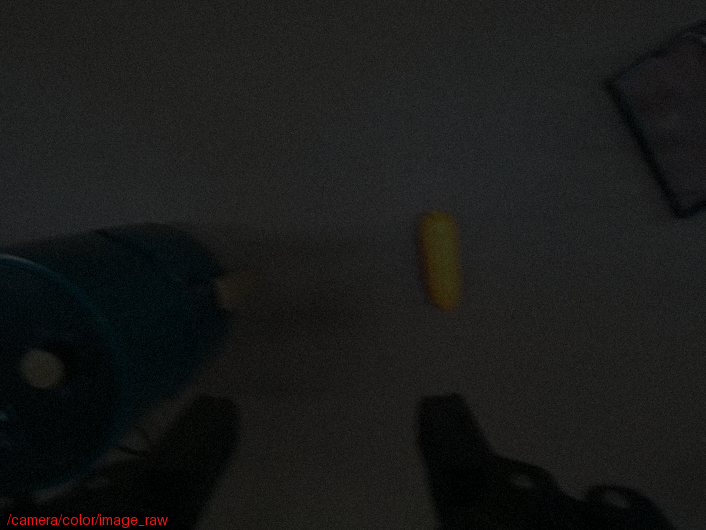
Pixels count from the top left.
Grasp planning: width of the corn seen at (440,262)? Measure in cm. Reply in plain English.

The corn seen at (440,262) is roughly 4.5 cm across.

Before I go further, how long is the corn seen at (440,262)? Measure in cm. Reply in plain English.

Physically, the corn seen at (440,262) is about 13.2 cm in length.

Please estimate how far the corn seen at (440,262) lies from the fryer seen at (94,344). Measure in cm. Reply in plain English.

The corn seen at (440,262) and the fryer seen at (94,344) are 38.9 cm apart.

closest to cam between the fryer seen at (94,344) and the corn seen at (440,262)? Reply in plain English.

Between the fryer seen at (94,344) and the corn seen at (440,262), the one more in the foreground is the fryer.

